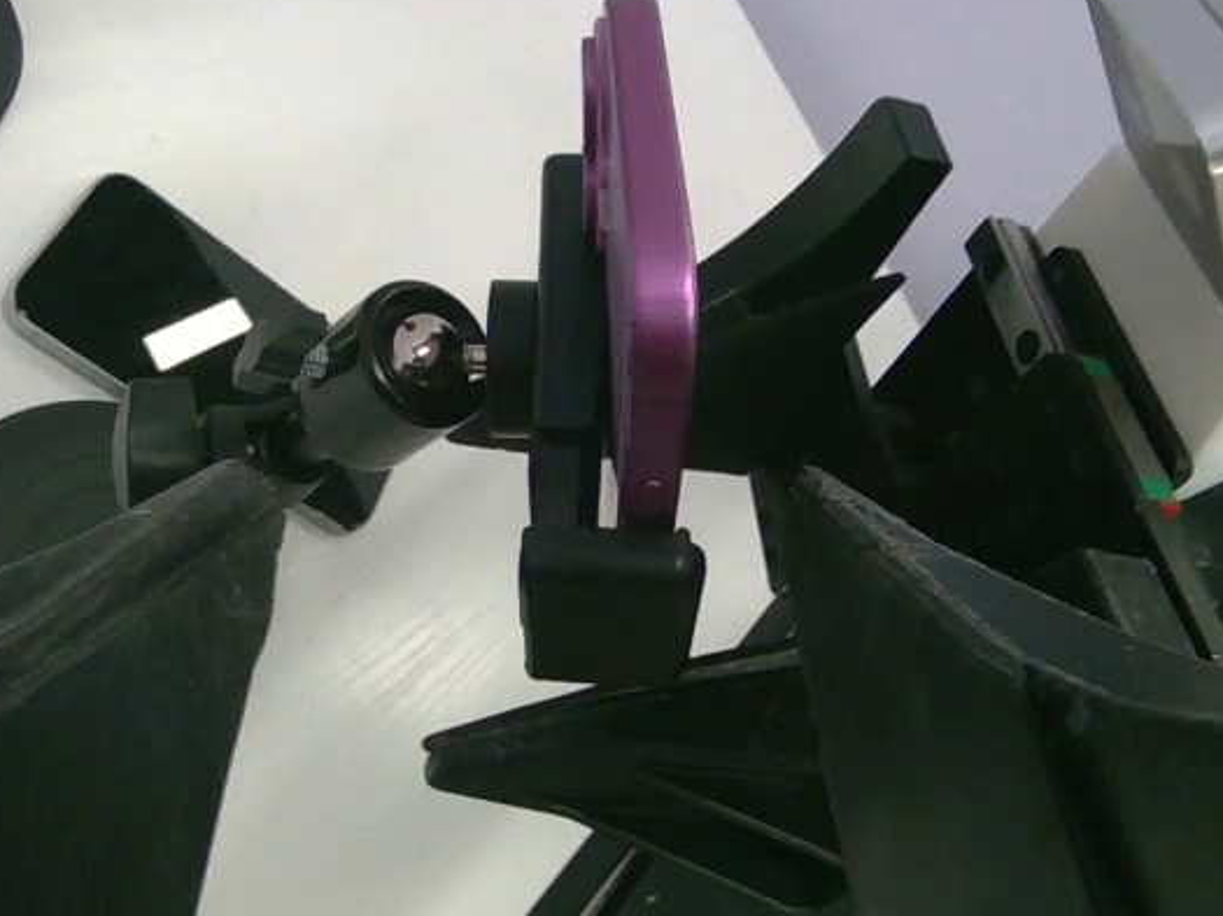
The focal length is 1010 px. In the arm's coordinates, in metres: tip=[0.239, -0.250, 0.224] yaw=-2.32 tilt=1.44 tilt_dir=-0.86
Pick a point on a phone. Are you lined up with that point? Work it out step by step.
Phone: at (140, 299)
Going straight down, the gripper lands at: (524, 480)
Offset right in the picture ~ -0.010 m
Offset up in the picture ~ 0.130 m
Picture right, in the arm's axes = (cos(yaw), sin(yaw)) = (cos(-2.32), sin(-2.32)) = (-0.681, -0.732)
Picture up, in the arm's axes = (-sin(yaw), cos(yaw)) = (0.732, -0.681)
Move = offset right * picture right + offset up * picture up = -0.010 * (-0.681, -0.732) + 0.130 * (0.732, -0.681) = (0.102, -0.081) m
New position = tip + move = (0.239, -0.250) + (0.102, -0.081) = (0.341, -0.331) m
Distance to move = sqrt(0.102**2 + (-0.081)**2) = 0.130 m
Lined up (within 0.02 m)? 0.130 >= 0.02, so no
